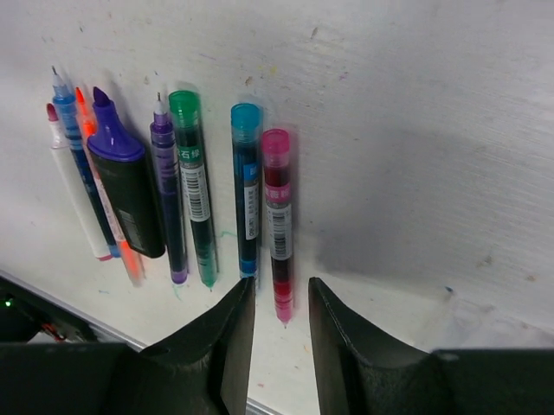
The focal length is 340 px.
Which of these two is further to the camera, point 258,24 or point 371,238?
point 371,238

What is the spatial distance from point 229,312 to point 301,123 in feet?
0.21

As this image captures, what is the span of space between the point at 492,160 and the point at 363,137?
3.7 cm

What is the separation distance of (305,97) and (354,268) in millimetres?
78

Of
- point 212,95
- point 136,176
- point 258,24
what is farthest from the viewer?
point 136,176

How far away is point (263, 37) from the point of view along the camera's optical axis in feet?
0.33

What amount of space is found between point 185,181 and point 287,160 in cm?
4.8

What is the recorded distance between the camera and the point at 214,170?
143 millimetres

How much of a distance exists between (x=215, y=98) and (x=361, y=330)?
0.294 feet

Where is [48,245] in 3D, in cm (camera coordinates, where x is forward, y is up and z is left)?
(28.4, -2.8, 19.8)

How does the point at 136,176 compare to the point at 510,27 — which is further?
the point at 136,176

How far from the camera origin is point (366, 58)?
92mm

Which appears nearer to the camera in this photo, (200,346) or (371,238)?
(200,346)

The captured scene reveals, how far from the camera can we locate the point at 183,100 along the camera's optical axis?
0.12 meters

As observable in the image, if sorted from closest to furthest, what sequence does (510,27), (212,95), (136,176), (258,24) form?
(510,27)
(258,24)
(212,95)
(136,176)

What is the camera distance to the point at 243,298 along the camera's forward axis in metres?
0.12

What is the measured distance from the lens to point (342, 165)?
117 millimetres

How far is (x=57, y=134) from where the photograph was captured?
161 mm

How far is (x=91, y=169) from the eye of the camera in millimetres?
167

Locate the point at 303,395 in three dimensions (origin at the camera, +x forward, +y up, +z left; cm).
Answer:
(27.2, -14.7, -1.6)

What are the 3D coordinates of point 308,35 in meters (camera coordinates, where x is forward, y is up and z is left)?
(0.094, 0.049, -0.007)

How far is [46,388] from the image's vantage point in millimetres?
35

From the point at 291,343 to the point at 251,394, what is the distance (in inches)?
5.56
